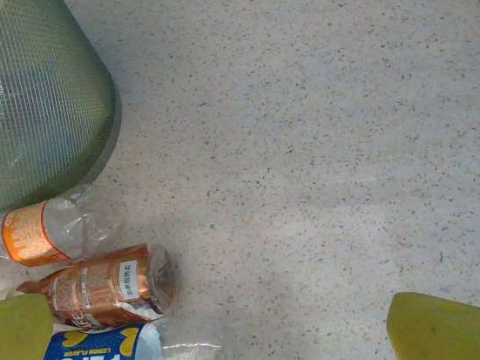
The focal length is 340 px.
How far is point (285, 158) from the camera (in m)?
0.322
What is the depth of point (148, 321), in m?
0.266
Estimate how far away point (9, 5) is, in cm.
18.8
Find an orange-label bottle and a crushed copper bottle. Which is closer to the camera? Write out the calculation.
Orange-label bottle: pixel (29, 245), depth: about 28.1 cm
Crushed copper bottle: pixel (121, 287), depth: about 24.9 cm
Compare the depths: 24.9 < 28.1
Closer to the camera: crushed copper bottle
